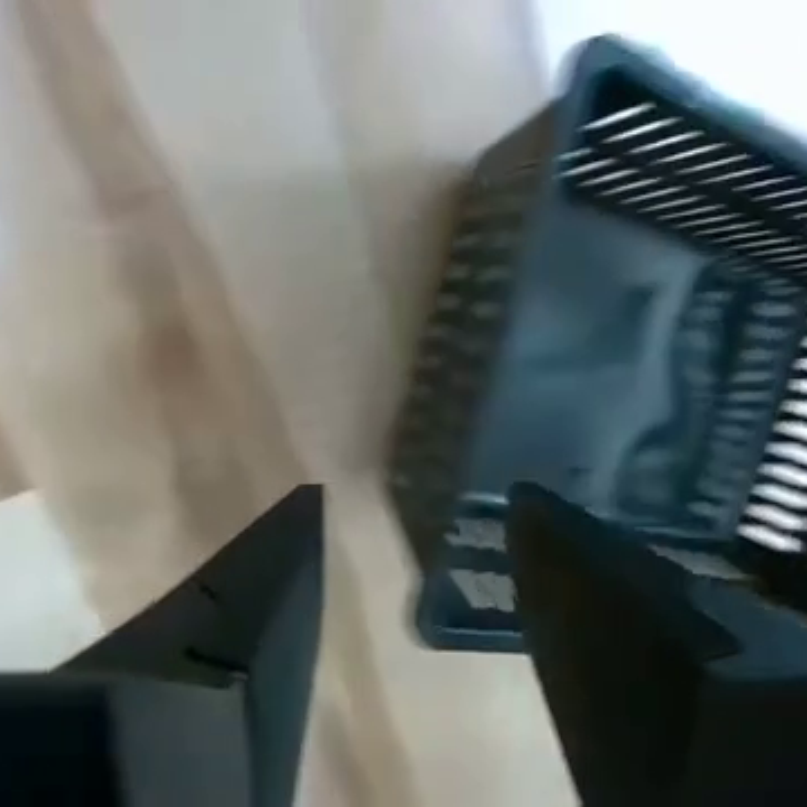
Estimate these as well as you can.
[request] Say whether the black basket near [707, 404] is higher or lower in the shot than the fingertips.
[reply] Higher.
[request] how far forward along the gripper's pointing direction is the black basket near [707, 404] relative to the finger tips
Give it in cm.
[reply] 10.7 cm.
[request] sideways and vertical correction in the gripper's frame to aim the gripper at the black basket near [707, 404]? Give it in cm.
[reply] 9.3 cm right, 2.0 cm down.
